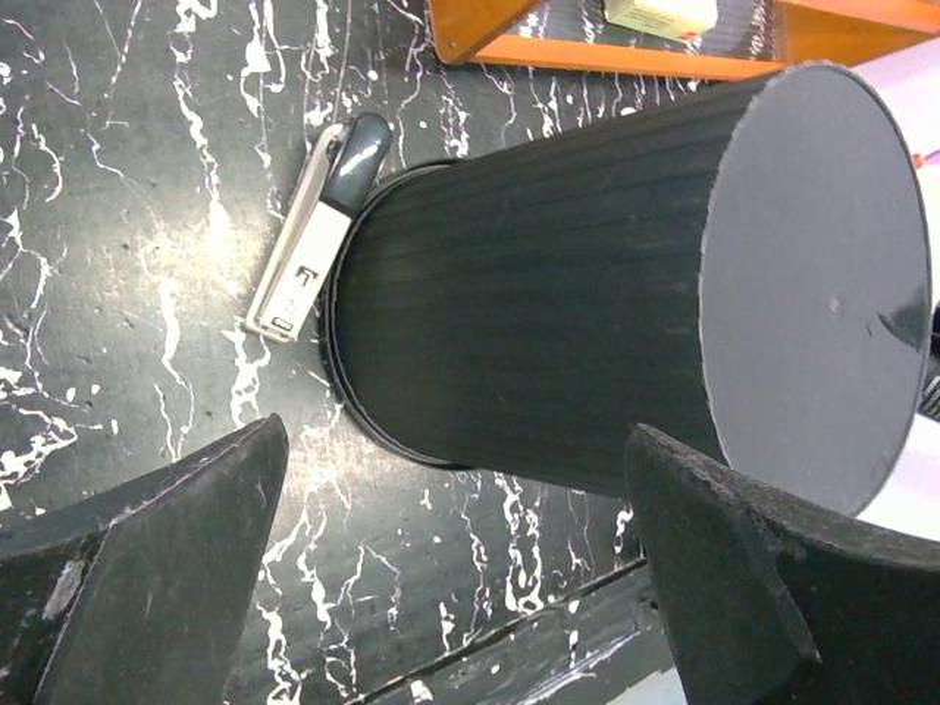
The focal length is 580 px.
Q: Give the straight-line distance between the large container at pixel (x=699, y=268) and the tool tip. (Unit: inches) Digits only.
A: 3.7
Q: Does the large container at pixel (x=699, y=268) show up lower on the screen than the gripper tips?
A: no
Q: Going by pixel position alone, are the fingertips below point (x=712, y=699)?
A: no
